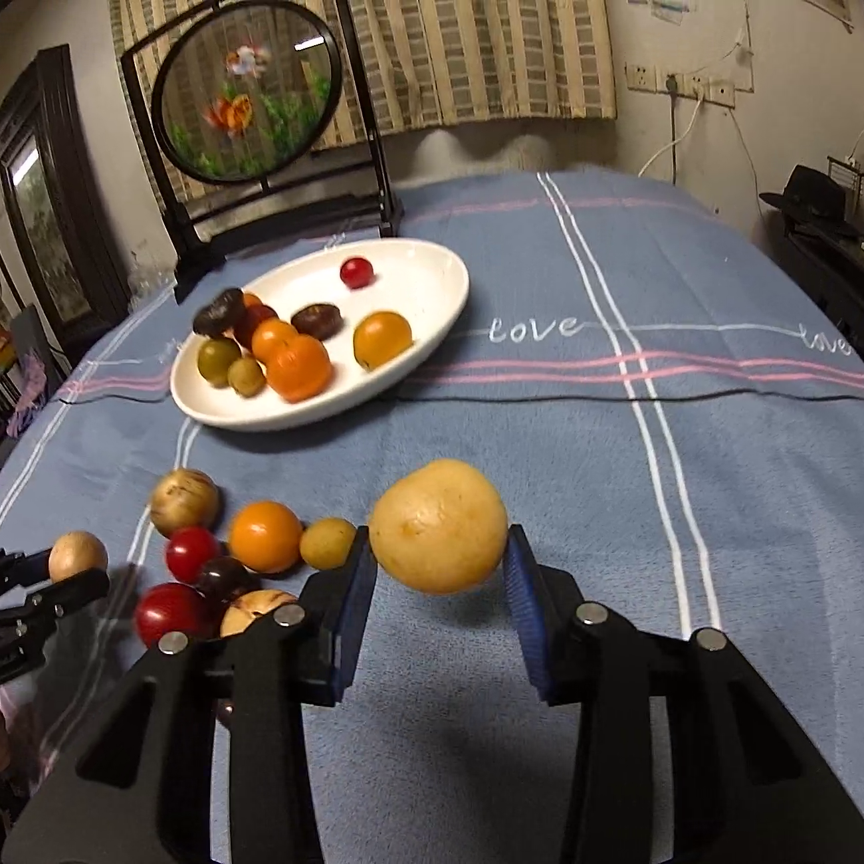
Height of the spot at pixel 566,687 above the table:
3.3 inches
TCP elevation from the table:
1.8 inches
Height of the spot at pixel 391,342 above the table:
0.9 inches
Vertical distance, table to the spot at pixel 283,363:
1.3 inches
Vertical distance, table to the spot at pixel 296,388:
0.7 inches
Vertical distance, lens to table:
6.5 inches
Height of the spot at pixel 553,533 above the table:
0.0 inches
